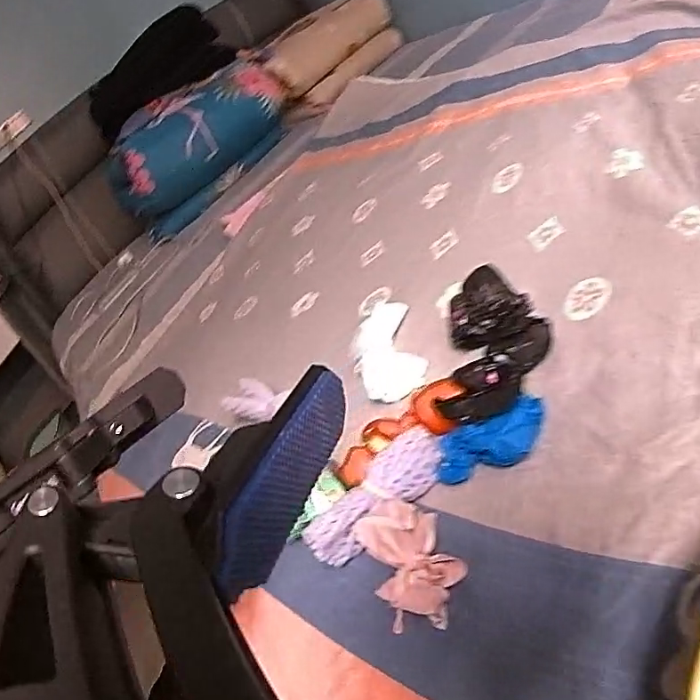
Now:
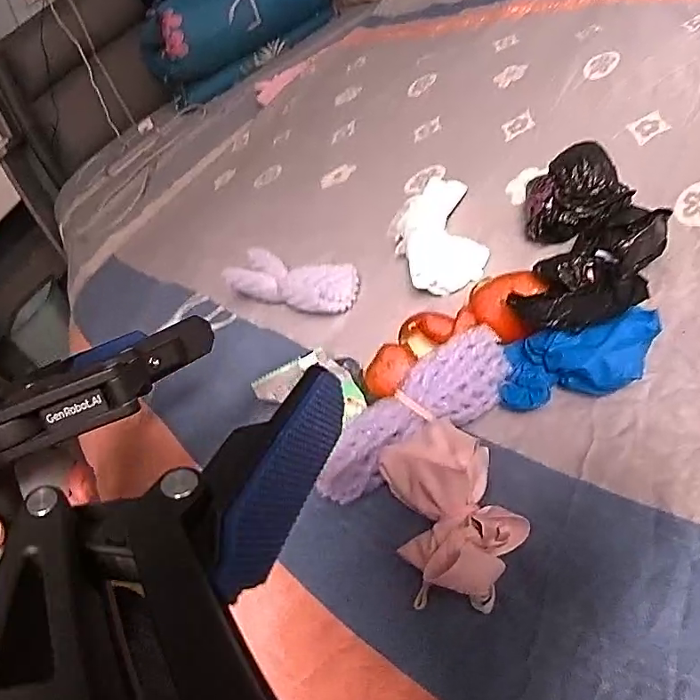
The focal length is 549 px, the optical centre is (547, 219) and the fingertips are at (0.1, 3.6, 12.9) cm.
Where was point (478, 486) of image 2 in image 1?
[428, 542]
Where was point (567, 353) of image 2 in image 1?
[476, 439]
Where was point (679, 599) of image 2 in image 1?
[571, 607]
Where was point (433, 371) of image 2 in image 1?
[386, 462]
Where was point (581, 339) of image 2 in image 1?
[485, 427]
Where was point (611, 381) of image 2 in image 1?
[511, 455]
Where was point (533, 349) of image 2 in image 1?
[457, 438]
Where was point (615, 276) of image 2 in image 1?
[509, 375]
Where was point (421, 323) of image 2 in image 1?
[376, 427]
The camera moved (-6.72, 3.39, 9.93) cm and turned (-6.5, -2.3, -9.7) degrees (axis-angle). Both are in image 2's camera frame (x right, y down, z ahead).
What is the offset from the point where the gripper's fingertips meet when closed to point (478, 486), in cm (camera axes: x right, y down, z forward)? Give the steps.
Match in image 1: (428, 542)
Lens distortion: too large to triangulate
Depth by eye ≈ 24.4 cm
Right of the camera ≈ -3.4 cm
Down from the camera ≈ 13.1 cm
Offset = (right, down, depth) − fingertips = (-3.4, 13.1, 24.4) − (0.1, 3.6, 12.9) = (-3.5, 9.5, 11.5) cm
Would the fingertips close on that exact spot? no
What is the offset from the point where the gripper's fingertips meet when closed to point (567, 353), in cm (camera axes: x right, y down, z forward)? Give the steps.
Match in image 1: (476, 439)
Lens distortion: too large to triangulate
Depth by eye ≈ 28.3 cm
Right of the camera ≈ 1.0 cm
Down from the camera ≈ 7.1 cm
Offset = (right, down, depth) − fingertips = (1.0, 7.1, 28.3) − (0.1, 3.6, 12.9) = (0.9, 3.5, 15.4) cm
Would the fingertips close on that exact spot? no
